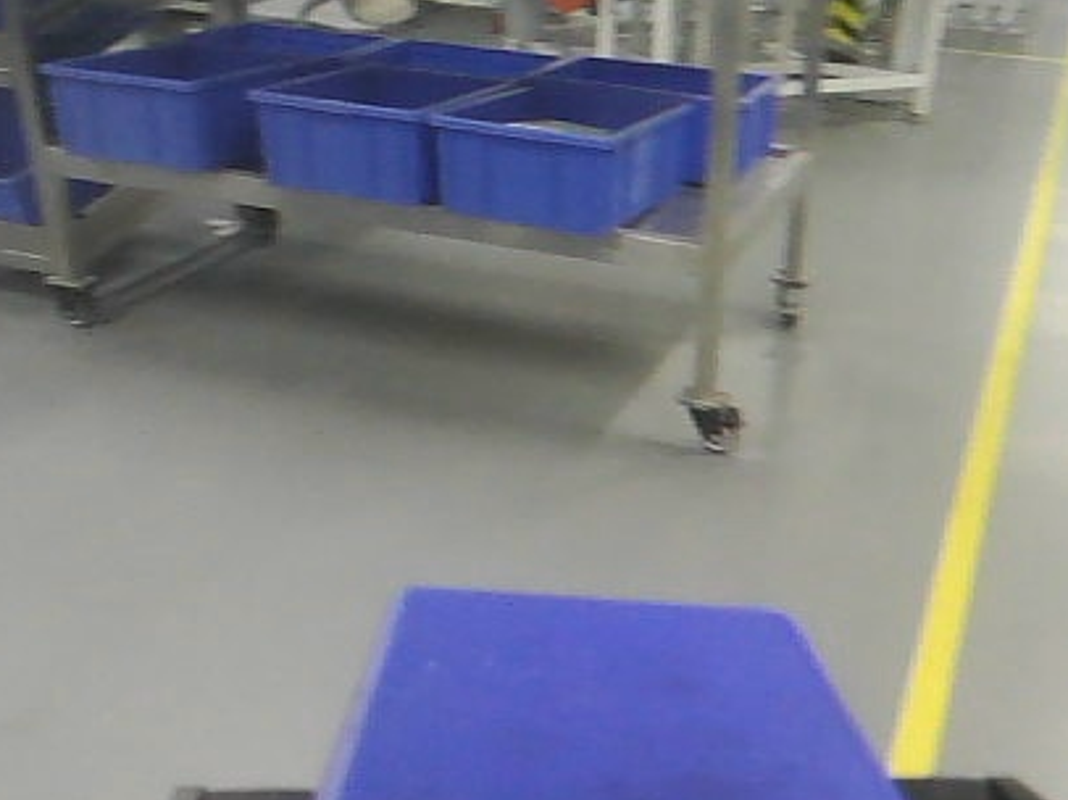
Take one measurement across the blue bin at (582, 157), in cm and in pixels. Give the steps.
Actual size ≈ 46.8 cm
Endpoints: (437, 137), (682, 172)
Size in the image = √((682 − 437)² + (172 − 137)²) = 247 px
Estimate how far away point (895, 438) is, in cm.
240.1
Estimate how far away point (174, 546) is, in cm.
202.8
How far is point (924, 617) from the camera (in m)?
1.900
